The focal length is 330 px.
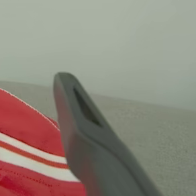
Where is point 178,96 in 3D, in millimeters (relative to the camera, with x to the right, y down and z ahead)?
(119, -4, 593)

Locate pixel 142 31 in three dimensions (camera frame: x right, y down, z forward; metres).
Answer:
(0.065, -0.101, 0.541)

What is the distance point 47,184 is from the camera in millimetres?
170

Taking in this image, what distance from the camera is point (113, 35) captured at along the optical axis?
1.785 ft

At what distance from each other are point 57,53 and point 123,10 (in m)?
0.123

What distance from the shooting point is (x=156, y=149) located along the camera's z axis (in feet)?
1.122

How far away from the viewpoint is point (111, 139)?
0.285 feet

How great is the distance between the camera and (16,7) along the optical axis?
1.715 feet

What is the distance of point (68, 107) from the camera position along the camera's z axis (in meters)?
0.095

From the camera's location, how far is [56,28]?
0.540 m

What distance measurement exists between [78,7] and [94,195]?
0.469 m

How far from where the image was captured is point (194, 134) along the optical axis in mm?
377

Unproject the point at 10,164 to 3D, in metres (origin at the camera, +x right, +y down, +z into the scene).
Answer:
(-0.043, 0.034, 0.169)

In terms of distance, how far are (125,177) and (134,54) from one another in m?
0.491

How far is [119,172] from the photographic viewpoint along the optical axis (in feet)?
0.261
